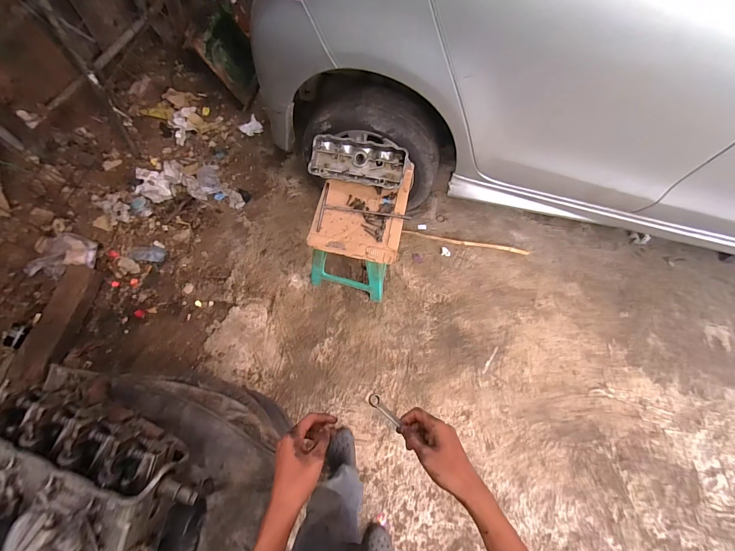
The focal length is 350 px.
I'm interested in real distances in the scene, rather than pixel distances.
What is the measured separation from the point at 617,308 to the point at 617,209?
503mm

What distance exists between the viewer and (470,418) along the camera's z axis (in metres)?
1.341

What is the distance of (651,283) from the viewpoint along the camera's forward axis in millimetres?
1616

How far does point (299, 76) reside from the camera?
113.9 cm

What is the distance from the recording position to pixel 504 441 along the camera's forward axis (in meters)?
1.317

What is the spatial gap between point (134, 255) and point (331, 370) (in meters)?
0.950

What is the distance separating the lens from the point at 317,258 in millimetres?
1332

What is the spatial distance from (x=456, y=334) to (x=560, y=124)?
84.4 cm

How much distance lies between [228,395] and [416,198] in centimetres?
102.6

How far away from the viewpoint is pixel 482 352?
57.17 inches

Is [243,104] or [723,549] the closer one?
[723,549]

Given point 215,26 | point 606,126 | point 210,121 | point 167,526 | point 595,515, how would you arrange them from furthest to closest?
point 210,121 → point 215,26 → point 595,515 → point 606,126 → point 167,526

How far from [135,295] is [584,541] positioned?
1.864 metres

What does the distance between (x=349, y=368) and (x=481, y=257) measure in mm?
782

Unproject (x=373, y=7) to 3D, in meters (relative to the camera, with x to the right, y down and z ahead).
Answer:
(0.015, -0.736, 0.938)

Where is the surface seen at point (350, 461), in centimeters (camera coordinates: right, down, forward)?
(-6.0, 64.0, 120.1)

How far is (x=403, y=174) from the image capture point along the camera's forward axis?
1.164 metres

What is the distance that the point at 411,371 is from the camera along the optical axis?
4.617 ft

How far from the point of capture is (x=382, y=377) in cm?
138.3

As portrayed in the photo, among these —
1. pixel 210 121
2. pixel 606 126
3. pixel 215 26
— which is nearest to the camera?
pixel 606 126

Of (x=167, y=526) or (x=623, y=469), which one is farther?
(x=623, y=469)

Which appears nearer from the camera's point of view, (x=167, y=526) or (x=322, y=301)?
(x=167, y=526)

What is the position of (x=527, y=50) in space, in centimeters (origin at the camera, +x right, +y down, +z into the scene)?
(43.9, -62.1, 96.1)
